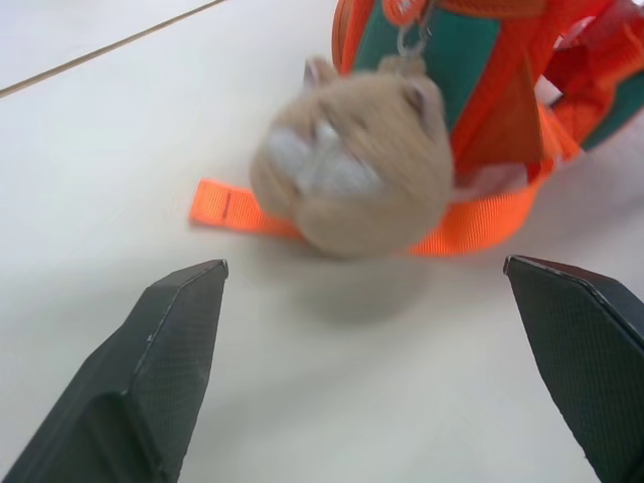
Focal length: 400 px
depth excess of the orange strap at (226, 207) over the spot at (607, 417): 11.9cm.
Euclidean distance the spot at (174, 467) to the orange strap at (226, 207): 13.0cm.
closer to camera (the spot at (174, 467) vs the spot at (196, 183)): The spot at (174, 467).
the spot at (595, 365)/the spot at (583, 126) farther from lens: The spot at (583, 126).
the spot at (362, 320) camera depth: 16.0cm.
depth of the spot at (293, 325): 15.3cm.
